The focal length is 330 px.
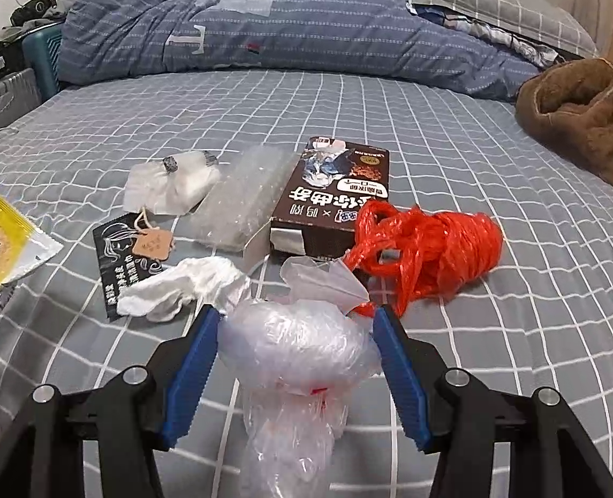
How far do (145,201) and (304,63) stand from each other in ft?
2.181

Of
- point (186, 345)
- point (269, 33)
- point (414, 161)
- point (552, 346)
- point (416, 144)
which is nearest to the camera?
point (186, 345)

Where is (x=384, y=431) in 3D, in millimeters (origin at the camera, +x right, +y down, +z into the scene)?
(46, 109, 171)

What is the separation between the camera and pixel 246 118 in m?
0.535

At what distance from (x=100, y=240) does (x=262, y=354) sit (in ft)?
0.867

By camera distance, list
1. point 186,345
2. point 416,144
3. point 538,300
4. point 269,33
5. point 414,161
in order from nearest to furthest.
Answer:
point 186,345 < point 538,300 < point 414,161 < point 416,144 < point 269,33

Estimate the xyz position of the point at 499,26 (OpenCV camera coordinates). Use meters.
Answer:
(0.567, -0.632, 0.669)

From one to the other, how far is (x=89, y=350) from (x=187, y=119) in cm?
45.7

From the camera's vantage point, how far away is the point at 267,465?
0.094m

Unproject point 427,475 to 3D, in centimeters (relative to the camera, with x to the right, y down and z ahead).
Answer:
(7.1, 13.4, 15.0)

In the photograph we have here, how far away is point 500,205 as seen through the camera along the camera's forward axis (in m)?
0.353

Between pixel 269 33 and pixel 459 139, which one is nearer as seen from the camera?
pixel 459 139

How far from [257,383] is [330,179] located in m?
0.220

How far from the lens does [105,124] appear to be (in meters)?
0.537

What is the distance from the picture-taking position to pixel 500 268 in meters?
0.279

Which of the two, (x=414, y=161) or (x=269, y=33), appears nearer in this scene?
(x=414, y=161)

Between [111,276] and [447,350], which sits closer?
[447,350]

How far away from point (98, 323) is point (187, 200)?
0.155 meters

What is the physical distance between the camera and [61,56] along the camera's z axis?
67.5 centimetres

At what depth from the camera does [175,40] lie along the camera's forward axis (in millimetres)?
748

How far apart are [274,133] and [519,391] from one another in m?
0.458

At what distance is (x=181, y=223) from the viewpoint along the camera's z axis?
1.030 ft

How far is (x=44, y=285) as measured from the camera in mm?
232
